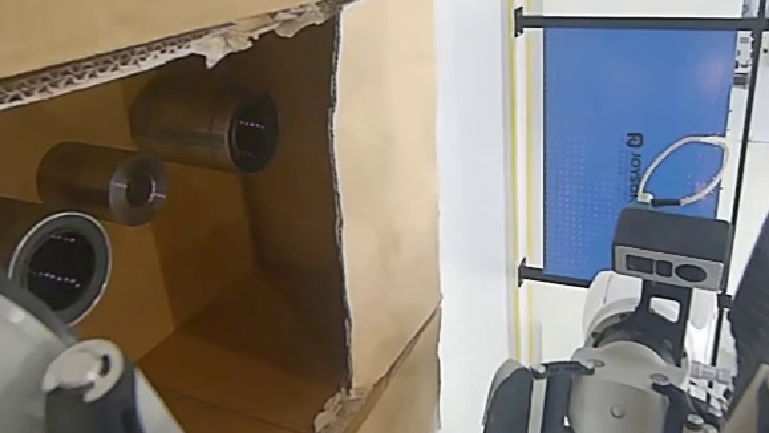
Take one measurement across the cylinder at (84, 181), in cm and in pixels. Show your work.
Real span ≈ 6.1 cm
Endpoints: (37, 174), (165, 193)
Span in the image = √((165 - 37)² + (193 - 174)²) = 129 px
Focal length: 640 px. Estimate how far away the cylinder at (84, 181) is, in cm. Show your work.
Distance from the camera = focal length · real span / span in the image = 640 · 6.1 / 129 = 30.3 cm
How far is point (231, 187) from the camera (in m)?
0.451
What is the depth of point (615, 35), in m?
3.029
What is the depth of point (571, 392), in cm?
37.8
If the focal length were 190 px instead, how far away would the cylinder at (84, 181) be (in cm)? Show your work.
Distance from the camera = focal length · real span / span in the image = 190 · 6.1 / 129 = 9.0 cm
